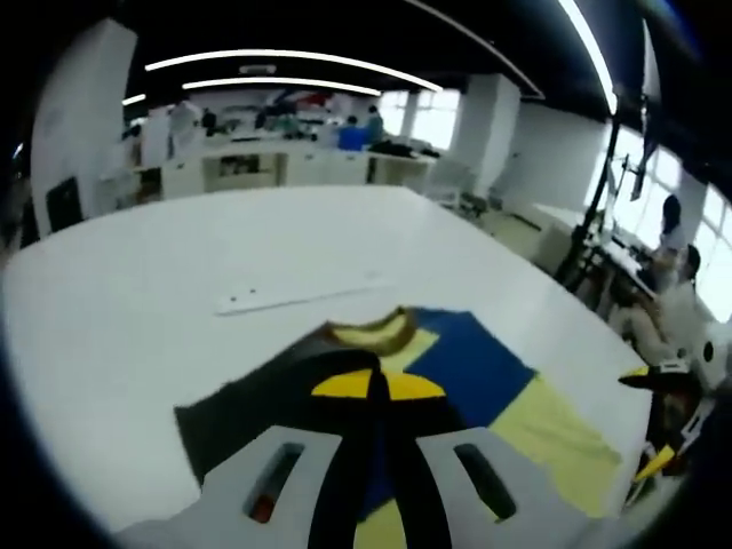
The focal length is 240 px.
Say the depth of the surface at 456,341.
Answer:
About 31.0 centimeters.
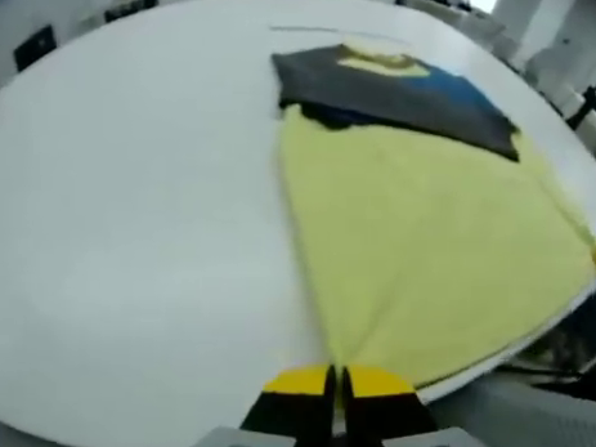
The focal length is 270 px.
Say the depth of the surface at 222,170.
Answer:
About 20.1 centimeters.
